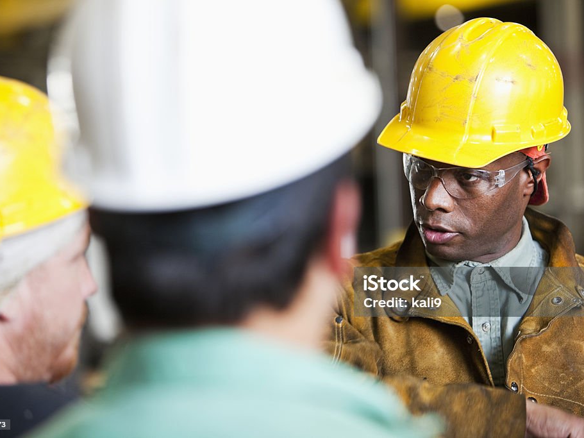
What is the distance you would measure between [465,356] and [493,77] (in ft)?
2.10

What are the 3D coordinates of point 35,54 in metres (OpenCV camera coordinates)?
(-1.83, -1.18, 10.89)

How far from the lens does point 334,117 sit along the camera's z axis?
2.05 meters

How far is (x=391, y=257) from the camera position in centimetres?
365

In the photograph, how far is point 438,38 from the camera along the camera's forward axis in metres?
3.48

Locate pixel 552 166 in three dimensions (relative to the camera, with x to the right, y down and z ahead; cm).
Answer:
(65, -13, 382)

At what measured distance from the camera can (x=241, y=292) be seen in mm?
1848

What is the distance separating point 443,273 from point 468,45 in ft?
1.79

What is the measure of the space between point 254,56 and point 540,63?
147 centimetres

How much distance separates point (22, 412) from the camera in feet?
12.5

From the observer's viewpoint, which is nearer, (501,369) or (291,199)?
(291,199)

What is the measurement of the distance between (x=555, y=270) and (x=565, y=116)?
349 mm

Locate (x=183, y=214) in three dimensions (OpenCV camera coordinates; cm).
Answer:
(-13, -1, 187)

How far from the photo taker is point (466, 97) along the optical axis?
327 centimetres

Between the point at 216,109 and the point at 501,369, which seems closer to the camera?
the point at 216,109

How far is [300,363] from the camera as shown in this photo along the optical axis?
1736 mm

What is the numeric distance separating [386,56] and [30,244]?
6.73 m

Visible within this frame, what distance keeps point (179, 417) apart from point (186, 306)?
182mm

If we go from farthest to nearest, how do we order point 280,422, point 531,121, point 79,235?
point 79,235 → point 531,121 → point 280,422

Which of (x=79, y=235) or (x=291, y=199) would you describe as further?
(x=79, y=235)

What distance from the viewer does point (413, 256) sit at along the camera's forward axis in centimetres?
358

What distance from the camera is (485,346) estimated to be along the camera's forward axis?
3.40m

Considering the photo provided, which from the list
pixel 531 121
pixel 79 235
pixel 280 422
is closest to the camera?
pixel 280 422
